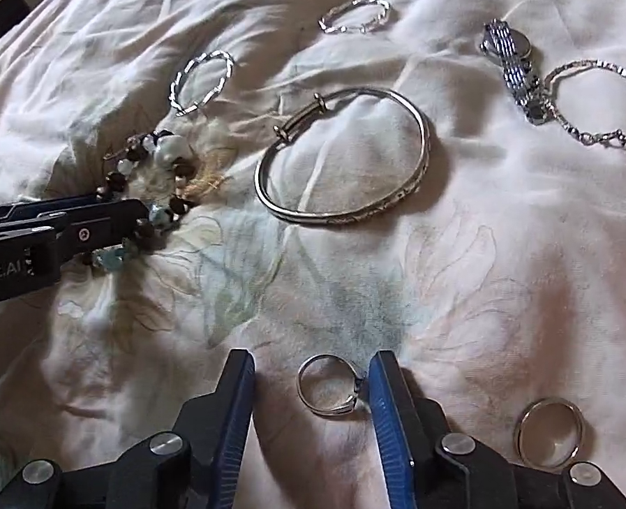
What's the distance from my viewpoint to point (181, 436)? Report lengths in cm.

7.8

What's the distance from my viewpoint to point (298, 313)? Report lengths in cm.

13.3

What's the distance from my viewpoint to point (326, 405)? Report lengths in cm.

11.5

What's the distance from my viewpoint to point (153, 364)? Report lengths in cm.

14.1

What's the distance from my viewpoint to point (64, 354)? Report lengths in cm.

14.7

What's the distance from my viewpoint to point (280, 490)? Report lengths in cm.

10.6

